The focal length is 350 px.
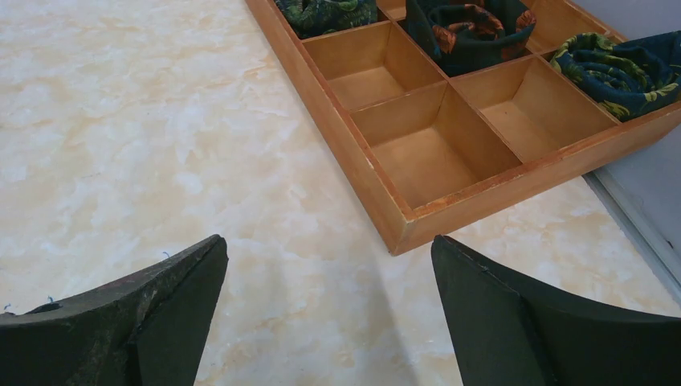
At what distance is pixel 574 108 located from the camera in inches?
10.05

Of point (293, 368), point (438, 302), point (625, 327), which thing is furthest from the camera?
point (438, 302)

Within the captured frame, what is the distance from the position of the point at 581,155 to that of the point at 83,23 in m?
0.474

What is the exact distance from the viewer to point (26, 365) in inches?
2.10

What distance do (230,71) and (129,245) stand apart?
181mm

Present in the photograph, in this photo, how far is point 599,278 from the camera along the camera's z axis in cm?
22.4

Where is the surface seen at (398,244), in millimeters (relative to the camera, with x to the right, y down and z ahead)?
(36, 30, 213)

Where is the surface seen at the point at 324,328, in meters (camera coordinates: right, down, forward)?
(-0.009, 0.077, 0.202)

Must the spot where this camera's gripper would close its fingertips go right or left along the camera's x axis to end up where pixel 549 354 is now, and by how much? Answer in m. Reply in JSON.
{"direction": "right", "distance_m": 0.046}

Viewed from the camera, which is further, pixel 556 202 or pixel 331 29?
pixel 331 29

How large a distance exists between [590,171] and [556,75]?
0.267 feet

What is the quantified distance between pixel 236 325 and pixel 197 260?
0.100 m

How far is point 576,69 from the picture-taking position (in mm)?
253

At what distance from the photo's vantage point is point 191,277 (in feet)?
0.368

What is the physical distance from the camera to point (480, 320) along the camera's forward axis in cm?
10.2

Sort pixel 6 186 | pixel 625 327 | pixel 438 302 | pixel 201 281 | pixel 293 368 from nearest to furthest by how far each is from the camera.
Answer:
1. pixel 625 327
2. pixel 201 281
3. pixel 293 368
4. pixel 438 302
5. pixel 6 186

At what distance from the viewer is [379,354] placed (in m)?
0.195

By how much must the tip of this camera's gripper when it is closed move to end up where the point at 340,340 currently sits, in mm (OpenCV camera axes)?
(4, 62, 49)

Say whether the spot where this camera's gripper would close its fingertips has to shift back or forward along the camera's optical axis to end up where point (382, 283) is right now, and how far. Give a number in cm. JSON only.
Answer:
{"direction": "forward", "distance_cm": 6.9}

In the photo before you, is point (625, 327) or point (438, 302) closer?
point (625, 327)

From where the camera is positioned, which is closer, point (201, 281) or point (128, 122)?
point (201, 281)

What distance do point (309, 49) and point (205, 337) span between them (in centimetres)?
23.0

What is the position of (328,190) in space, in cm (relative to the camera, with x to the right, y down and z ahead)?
(-0.9, -0.3, 25.4)

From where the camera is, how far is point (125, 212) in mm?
238

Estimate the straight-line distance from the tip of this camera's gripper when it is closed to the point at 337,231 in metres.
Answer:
0.088

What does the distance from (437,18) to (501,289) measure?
25.1 centimetres

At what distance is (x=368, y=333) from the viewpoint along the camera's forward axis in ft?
0.659
